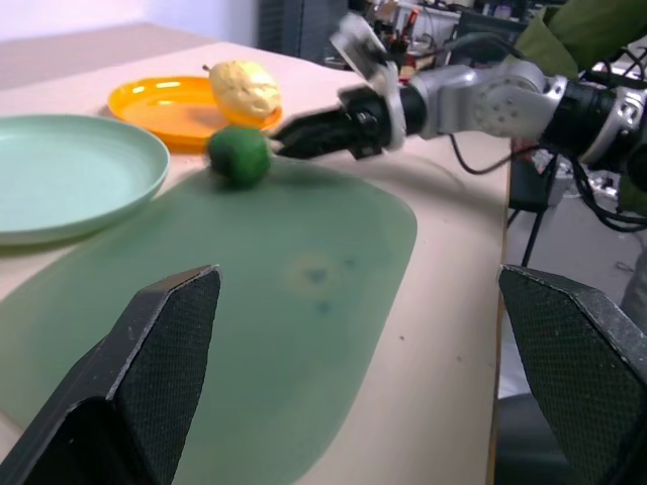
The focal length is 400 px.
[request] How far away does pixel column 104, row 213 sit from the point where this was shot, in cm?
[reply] 27.3 centimeters
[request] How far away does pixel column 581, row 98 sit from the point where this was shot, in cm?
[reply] 32.7 centimeters
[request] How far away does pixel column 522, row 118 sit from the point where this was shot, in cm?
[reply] 34.1 centimeters
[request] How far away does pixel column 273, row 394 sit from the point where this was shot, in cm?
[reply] 20.6 centimeters
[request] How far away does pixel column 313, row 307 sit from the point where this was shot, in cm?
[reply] 25.9 centimeters
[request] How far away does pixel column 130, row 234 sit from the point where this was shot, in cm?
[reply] 28.9 centimeters
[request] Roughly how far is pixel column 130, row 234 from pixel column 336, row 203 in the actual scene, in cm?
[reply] 17.2 centimeters
